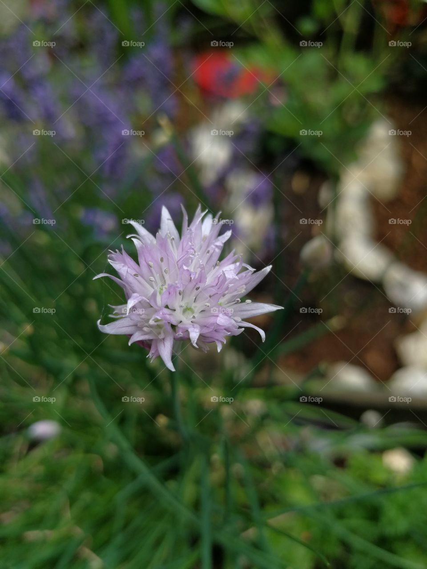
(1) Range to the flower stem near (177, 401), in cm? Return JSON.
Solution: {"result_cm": 14.0}
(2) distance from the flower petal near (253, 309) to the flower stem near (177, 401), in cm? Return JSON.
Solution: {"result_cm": 2.6}
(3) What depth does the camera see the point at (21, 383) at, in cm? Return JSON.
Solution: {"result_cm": 20.1}
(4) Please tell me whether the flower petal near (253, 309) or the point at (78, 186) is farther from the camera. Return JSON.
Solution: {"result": "point at (78, 186)"}
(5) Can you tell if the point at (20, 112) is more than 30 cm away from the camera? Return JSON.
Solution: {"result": false}
